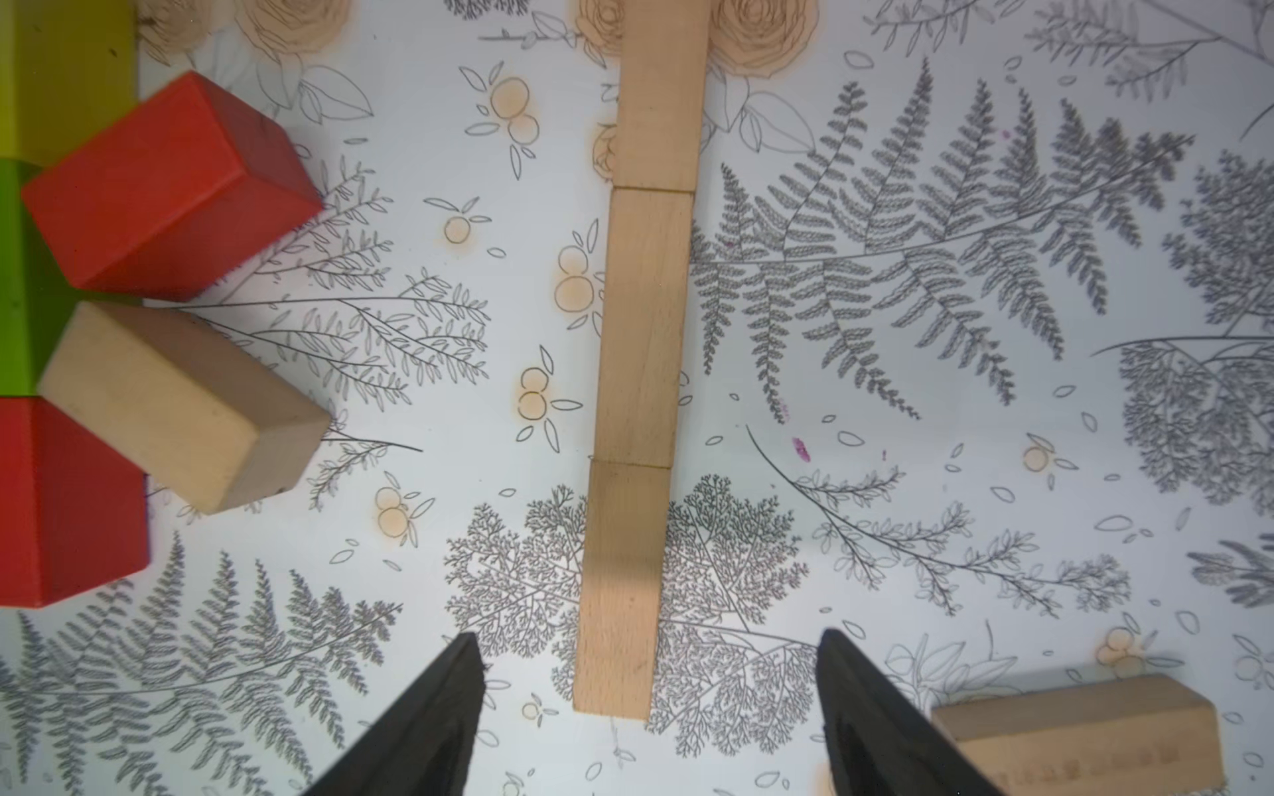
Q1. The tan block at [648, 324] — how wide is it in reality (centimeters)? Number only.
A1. 2.3

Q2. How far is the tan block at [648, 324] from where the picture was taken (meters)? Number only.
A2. 0.131

